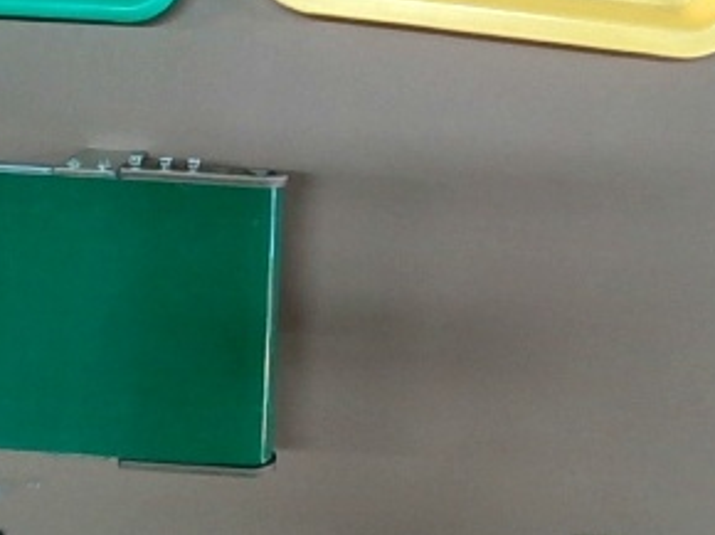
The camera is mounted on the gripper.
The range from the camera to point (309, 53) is 51.5 cm.
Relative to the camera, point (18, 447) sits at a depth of 50.9 cm.
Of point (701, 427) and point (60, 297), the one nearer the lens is point (60, 297).
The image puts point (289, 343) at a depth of 56.3 cm.
